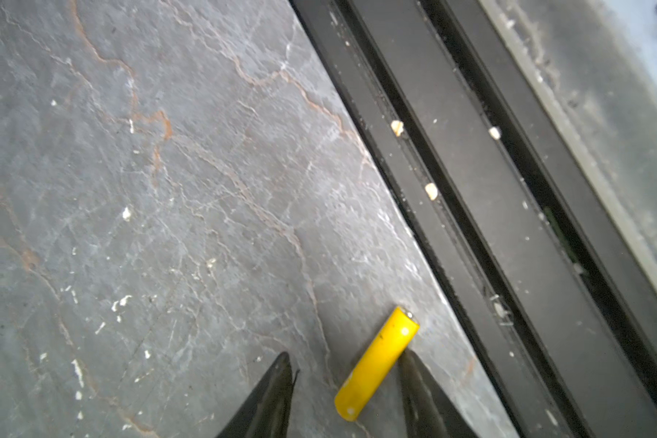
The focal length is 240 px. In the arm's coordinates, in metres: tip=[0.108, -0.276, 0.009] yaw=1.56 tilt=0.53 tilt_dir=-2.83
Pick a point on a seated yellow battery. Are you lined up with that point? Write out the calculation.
Seated yellow battery: pixel (390, 342)
Where the gripper would land: (348, 356)
Error right in the picture ≈ 0.018 m
Error up in the picture ≈ 0.008 m
Picture right, in the arm's axes = (cos(yaw), sin(yaw)) = (cos(1.56), sin(1.56)) = (0.011, 1.000)
Picture up, in the arm's axes = (-sin(yaw), cos(yaw)) = (-1.000, 0.011)
Move = error right × picture right + error up × picture up = 0.018 × (0.011, 1.000) + 0.008 × (-1.000, 0.011) = (-0.008, 0.018) m
Goal = tip + move = (0.108, -0.276) + (-0.008, 0.018) = (0.100, -0.258) m
Length of the move = √((-0.008)² + 0.018²) = 0.01970 m
Lined up (within 0.02 m)? 0.01970 < 0.02, so yes
